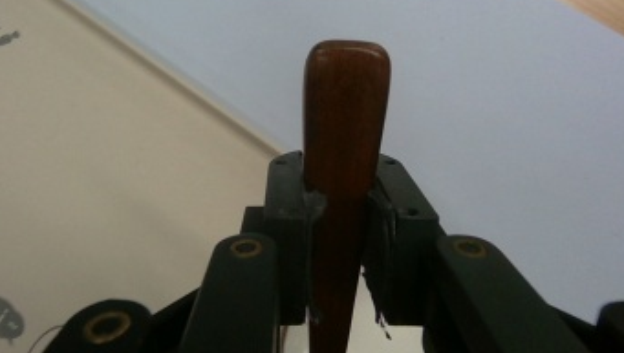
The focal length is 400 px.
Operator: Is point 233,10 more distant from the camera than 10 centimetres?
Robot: yes
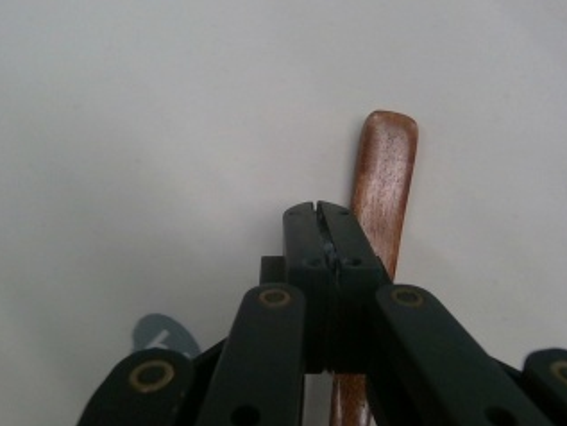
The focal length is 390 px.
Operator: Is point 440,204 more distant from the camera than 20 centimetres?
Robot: no
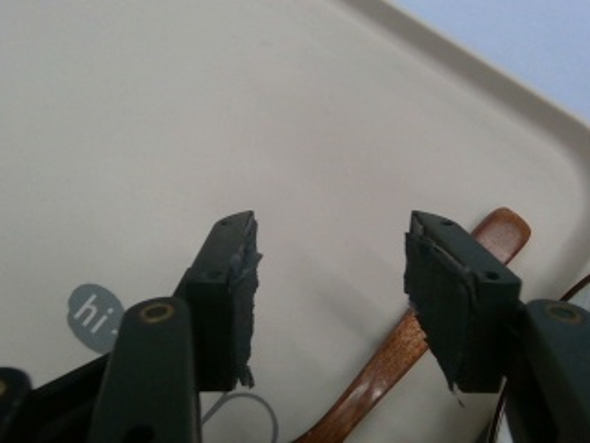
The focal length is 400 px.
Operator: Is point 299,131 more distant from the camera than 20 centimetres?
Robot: no
